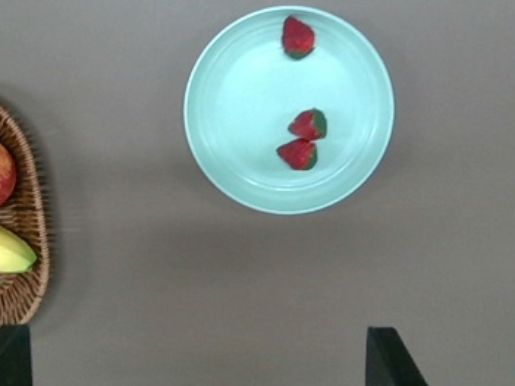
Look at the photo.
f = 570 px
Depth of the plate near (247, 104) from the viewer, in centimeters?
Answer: 55.5 cm.
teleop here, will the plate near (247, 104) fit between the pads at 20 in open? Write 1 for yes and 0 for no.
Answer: 1
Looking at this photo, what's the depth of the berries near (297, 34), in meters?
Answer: 0.531 m.
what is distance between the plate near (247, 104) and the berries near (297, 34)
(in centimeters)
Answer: 8.3 cm.
